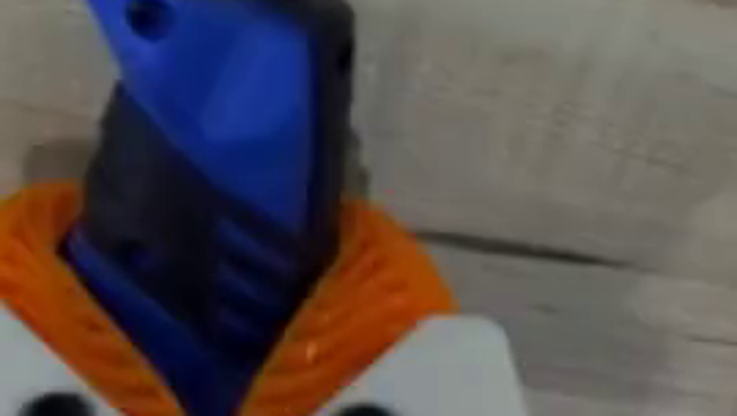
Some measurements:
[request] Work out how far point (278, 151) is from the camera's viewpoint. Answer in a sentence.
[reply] The range from the camera to point (278, 151) is 169 mm.
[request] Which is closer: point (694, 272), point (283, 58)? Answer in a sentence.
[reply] The nearer to the camera, of point (694, 272) and point (283, 58), is point (283, 58).
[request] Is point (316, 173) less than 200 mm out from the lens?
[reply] yes
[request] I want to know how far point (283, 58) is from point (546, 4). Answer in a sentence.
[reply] The actual distance between point (283, 58) and point (546, 4) is close to 60 mm.
